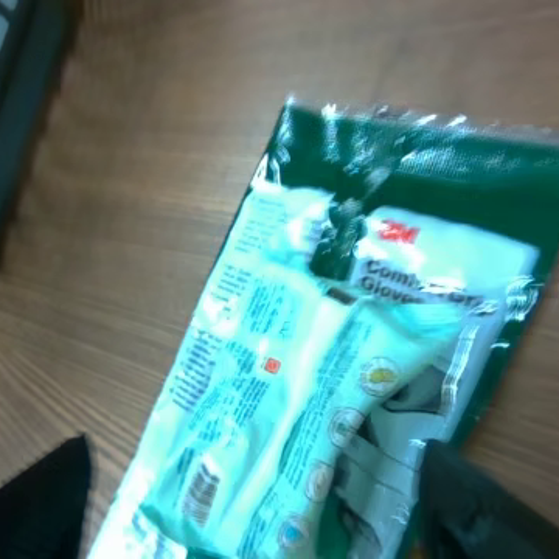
Q1. From the camera's view, which side of the gripper, right or left, is opposite the side the packet at pixel column 412, row 204 is on?
A1. left

Q2. If the packet at pixel column 412, row 204 were shoved to the right across the picture, would it head toward the edge or the middle?
A2. the edge

